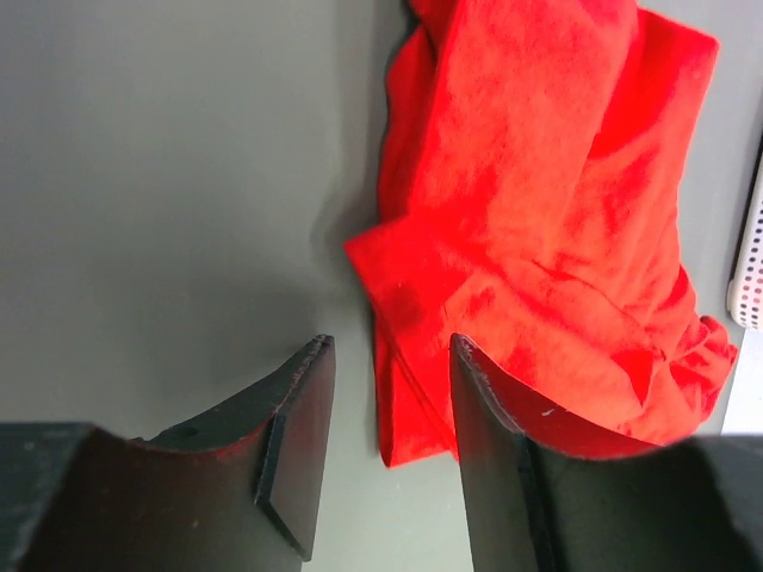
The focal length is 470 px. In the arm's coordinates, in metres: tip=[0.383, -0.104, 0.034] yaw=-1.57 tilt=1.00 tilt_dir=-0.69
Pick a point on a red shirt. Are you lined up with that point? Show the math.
Red shirt: pixel (537, 215)
Going straight down, the gripper lands at: (376, 342)
Gap right in the picture ≈ 0.066 m
Gap up in the picture ≈ 0.041 m
Picture right, in the arm's axes = (cos(yaw), sin(yaw)) = (cos(-1.57), sin(-1.57)) = (0.001, -1.000)
Picture up, in the arm's axes = (-sin(yaw), cos(yaw)) = (1.000, 0.001)
Move = gap right × picture right + gap up × picture up = 0.066 × (0.001, -1.000) + 0.041 × (1.000, 0.001) = (0.041, -0.066) m
Target = tip + move = (0.383, -0.104) + (0.041, -0.066) = (0.424, -0.170) m
Length of the move = √(0.041² + (-0.066)²) = 0.078 m
Lined up (within 0.02 m)? 0.078 ≥ 0.02, so no
